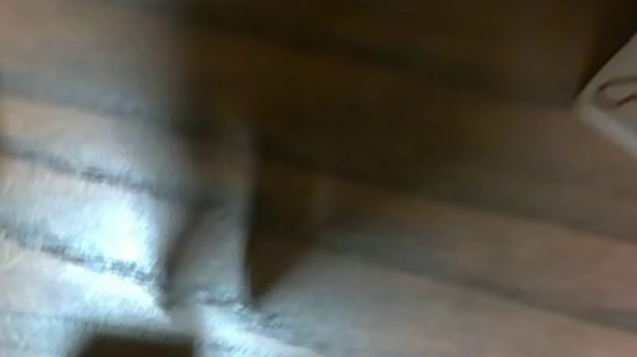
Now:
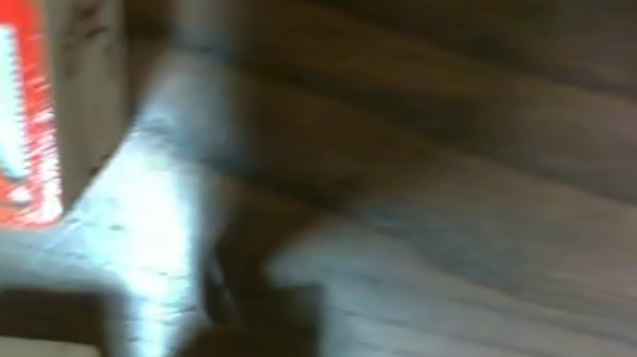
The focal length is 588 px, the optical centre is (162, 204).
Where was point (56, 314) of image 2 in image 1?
out of view
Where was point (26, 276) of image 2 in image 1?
out of view
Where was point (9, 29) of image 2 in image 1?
out of view
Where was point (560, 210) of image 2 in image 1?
[348, 277]
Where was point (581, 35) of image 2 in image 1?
[333, 133]
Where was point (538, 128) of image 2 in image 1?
[316, 210]
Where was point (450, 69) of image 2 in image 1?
[234, 164]
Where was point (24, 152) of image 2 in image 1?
out of view
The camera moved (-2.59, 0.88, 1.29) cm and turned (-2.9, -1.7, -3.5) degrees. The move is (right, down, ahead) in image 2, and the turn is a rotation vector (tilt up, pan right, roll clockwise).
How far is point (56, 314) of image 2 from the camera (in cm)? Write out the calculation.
Match in image 1: out of view, so can't triangulate
Estimated depth ≈ 11.9 cm
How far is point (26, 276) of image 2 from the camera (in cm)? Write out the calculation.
Match in image 1: out of view, so can't triangulate
Estimated depth ≈ 11.7 cm
